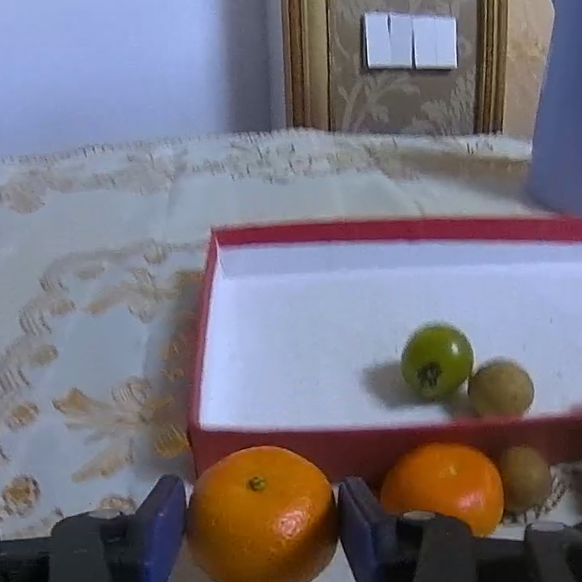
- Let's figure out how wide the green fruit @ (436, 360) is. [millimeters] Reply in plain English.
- About 34 mm.
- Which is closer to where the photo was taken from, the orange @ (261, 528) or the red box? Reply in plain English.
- The orange.
